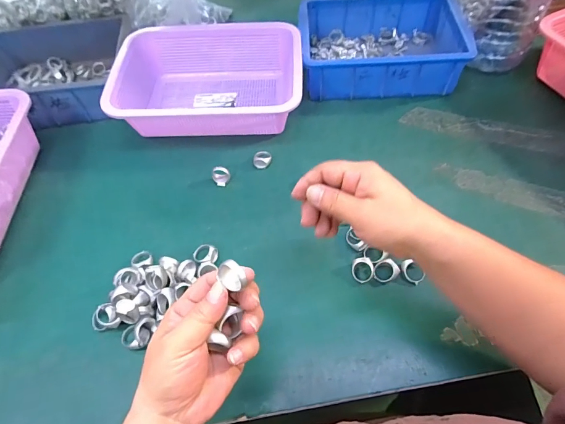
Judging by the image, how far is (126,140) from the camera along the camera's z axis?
0.533 metres

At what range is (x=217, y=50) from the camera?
0.580 meters

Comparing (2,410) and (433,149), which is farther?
(433,149)

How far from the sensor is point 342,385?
1.094 feet

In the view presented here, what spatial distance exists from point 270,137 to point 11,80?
46.2 centimetres

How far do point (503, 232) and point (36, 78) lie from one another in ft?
2.430

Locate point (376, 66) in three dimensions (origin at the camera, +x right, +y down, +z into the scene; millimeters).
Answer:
(136, -209, 513)

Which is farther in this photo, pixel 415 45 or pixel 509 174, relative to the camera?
pixel 415 45

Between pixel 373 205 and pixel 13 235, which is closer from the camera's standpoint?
pixel 373 205

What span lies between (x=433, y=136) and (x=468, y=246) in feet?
0.928

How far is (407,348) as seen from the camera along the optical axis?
0.350 meters

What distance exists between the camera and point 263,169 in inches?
18.97

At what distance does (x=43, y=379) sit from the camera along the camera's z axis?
348 millimetres

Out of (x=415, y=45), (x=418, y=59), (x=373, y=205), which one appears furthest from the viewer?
(x=415, y=45)

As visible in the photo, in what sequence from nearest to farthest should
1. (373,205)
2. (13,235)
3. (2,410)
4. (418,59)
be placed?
(373,205) → (2,410) → (13,235) → (418,59)

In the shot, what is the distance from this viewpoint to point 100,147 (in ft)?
1.737

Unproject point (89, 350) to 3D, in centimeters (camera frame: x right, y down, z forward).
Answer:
(-20.0, 14.4, 36.4)

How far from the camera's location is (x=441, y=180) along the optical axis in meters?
0.456

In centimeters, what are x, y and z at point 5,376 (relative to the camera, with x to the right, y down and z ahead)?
(-28.0, 16.7, 35.4)

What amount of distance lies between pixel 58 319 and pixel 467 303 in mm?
412

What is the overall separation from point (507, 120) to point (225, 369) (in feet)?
1.700

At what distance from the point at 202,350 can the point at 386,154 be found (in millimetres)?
357

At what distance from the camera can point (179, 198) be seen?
471 millimetres
